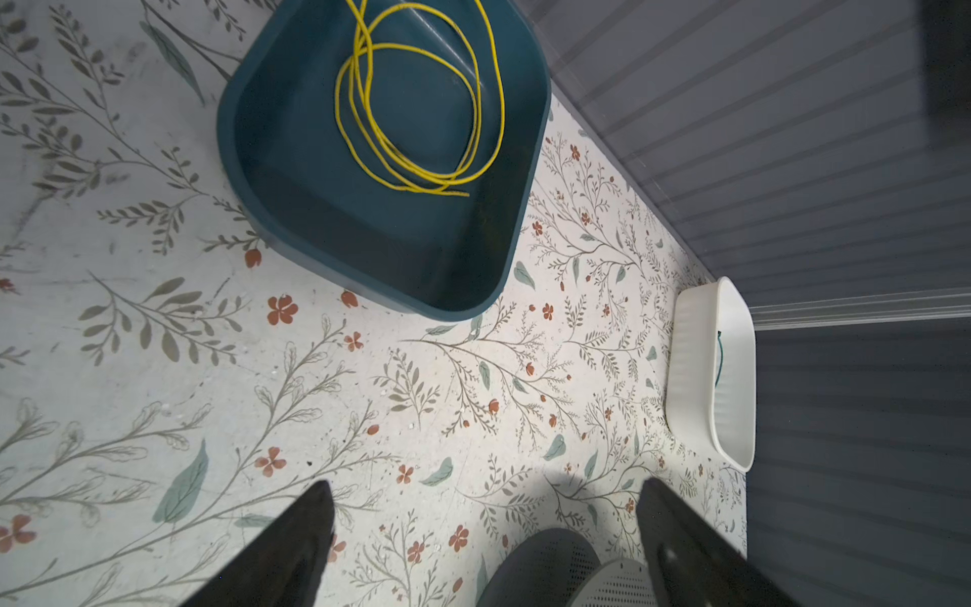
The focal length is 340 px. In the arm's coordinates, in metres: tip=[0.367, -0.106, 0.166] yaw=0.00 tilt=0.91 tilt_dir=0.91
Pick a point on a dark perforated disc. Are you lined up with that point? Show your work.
Dark perforated disc: pixel (541, 574)
Spot straight below the gripper: (329, 437)
Gap right in the picture ~ 0.184 m
Gap up in the picture ~ -0.123 m
Picture right, in the arm's axes = (cos(yaw), sin(yaw)) = (cos(0.00), sin(0.00)) = (1.000, 0.000)
Picture up, in the arm's axes = (-sin(yaw), cos(yaw)) = (0.000, 1.000)
Move = gap right * picture right + gap up * picture up = 0.184 * (1.000, 0.000) + (-0.123) * (0.000, 1.000) = (0.184, -0.123) m
New position = tip + move = (0.367, -0.106) + (0.184, -0.123) = (0.551, -0.229) m
Distance to move = sqrt(0.184**2 + (-0.123)**2) = 0.221 m
Lined up (within 0.02 m)? 0.221 >= 0.02, so no
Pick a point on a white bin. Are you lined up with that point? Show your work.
White bin: pixel (709, 412)
Spot straight below the gripper: (329, 437)
Gap right in the picture ~ 0.424 m
Gap up in the picture ~ -0.005 m, ignoring height (the point only appears above the landing spot because of the viewpoint)
Picture right, in the arm's axes = (cos(yaw), sin(yaw)) = (cos(0.00), sin(0.00)) = (1.000, 0.000)
Picture up, in the arm's axes = (-sin(yaw), cos(yaw)) = (0.000, 1.000)
Move = gap right * picture right + gap up * picture up = 0.424 * (1.000, 0.000) + (-0.005) * (0.000, 1.000) = (0.424, -0.005) m
New position = tip + move = (0.367, -0.106) + (0.424, -0.005) = (0.791, -0.111) m
Distance to move = sqrt(0.424**2 + (-0.005)**2) = 0.424 m
Lined up (within 0.02 m)? 0.424 >= 0.02, so no
